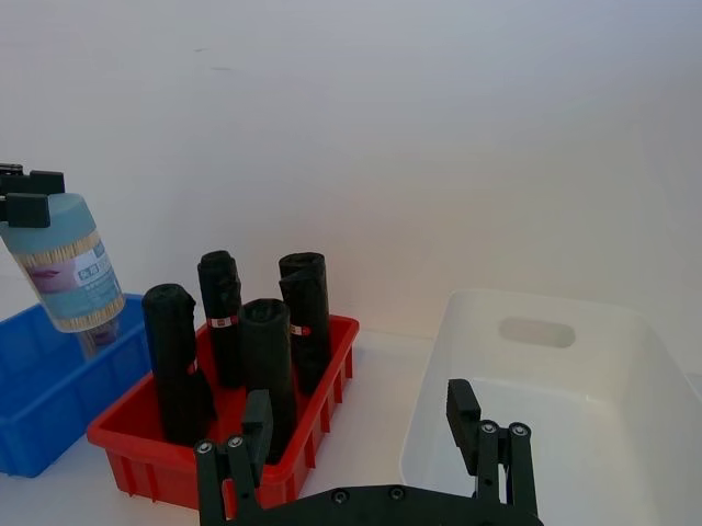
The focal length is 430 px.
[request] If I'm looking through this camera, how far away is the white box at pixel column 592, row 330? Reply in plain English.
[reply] Estimated at 44.7 cm.
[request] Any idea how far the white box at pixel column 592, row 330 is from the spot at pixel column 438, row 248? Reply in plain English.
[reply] Around 19.7 cm, point to point.
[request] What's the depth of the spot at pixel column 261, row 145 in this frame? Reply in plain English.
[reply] 56.9 cm or so.
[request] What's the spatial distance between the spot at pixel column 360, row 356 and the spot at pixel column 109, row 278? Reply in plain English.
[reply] Looks like 34.6 cm.
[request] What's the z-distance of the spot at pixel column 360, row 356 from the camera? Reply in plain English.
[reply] The spot at pixel column 360, row 356 sits about 56.7 cm away.
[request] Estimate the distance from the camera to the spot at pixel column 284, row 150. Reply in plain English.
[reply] About 56.3 cm.
